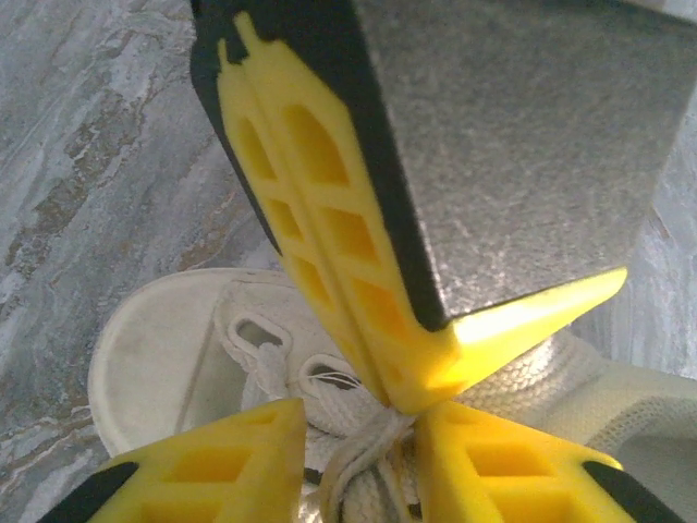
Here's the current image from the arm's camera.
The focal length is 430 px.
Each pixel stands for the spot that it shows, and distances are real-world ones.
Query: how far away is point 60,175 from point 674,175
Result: 12.5 inches
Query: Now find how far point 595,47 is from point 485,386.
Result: 2.7 inches
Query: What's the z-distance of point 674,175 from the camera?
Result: 7.4 inches
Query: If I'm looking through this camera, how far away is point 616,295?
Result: 6.8 inches
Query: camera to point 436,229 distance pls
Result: 1.6 inches
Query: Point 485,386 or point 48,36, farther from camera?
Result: point 48,36
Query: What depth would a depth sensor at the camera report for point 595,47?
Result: 1.7 inches
